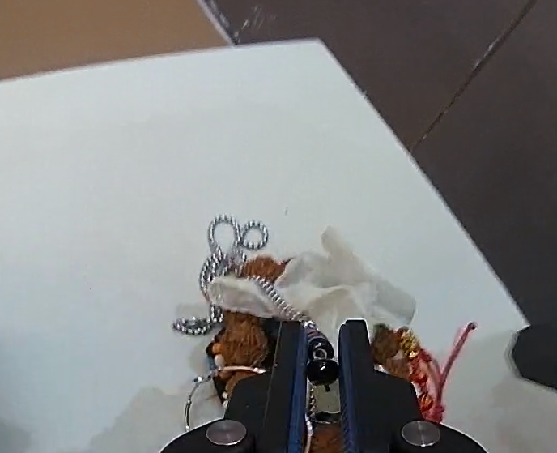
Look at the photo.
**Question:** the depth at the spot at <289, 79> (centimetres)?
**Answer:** From where the picture was taken, the spot at <289, 79> is about 31.4 cm away.

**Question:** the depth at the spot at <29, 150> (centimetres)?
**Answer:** From where the picture was taken, the spot at <29, 150> is about 22.1 cm away.

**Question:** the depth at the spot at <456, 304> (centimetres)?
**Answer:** From where the picture was taken, the spot at <456, 304> is about 26.0 cm away.

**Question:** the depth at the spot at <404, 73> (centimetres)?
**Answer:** From where the picture was taken, the spot at <404, 73> is about 70.5 cm away.

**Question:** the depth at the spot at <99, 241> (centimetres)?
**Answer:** From where the picture was taken, the spot at <99, 241> is about 21.2 cm away.

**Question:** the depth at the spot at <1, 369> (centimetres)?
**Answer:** From where the picture was taken, the spot at <1, 369> is about 16.6 cm away.

